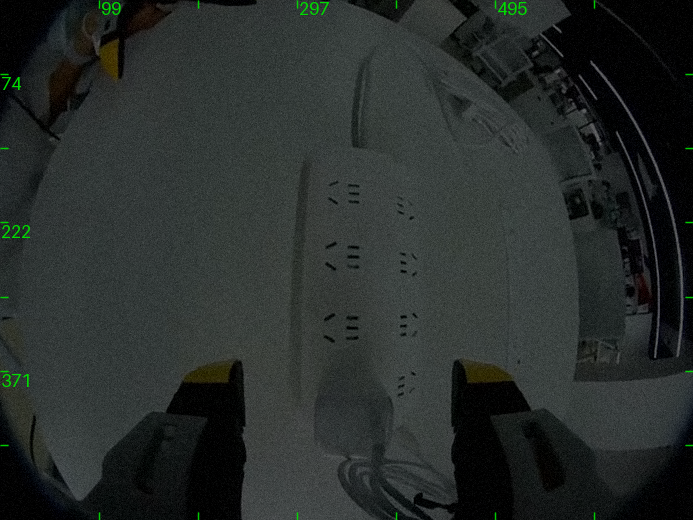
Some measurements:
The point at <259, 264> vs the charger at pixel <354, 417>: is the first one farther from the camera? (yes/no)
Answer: Yes
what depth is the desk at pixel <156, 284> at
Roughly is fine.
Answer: 5 inches
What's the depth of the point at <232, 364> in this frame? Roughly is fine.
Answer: 4 inches
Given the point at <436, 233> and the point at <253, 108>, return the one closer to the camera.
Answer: The point at <253, 108>
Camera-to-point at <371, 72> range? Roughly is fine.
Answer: 10 inches
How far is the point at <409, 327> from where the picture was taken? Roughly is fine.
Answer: 6 inches
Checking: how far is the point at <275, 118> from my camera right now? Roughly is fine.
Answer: 7 inches
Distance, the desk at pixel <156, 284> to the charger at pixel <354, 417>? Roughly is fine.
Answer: 6 inches
